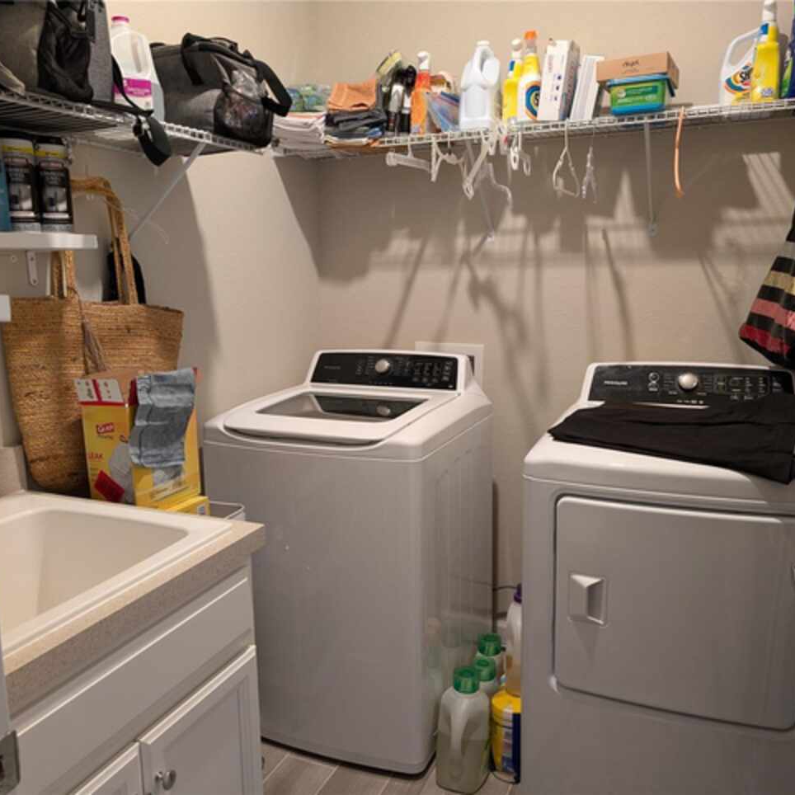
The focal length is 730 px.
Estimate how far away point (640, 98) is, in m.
2.067
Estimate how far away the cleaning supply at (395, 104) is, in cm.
238.4
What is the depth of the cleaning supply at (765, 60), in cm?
225.0
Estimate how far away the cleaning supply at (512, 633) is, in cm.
204.2
